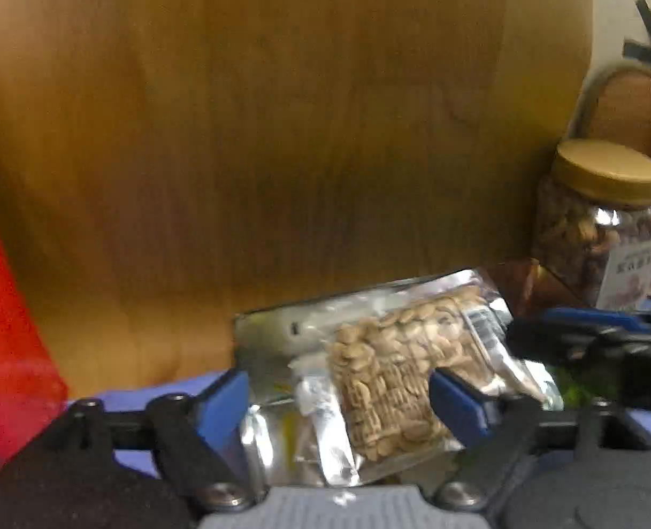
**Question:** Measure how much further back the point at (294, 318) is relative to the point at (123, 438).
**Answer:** Depth difference is 123 mm.

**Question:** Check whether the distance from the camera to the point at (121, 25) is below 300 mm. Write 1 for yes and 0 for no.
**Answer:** 1

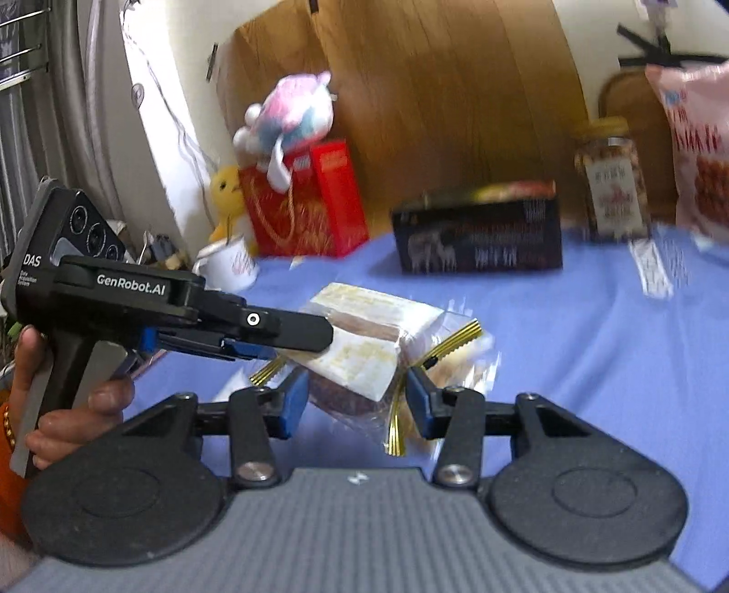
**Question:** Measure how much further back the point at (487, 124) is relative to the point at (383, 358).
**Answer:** Depth difference is 320 mm.

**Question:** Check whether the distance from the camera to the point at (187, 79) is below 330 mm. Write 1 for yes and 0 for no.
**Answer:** 0

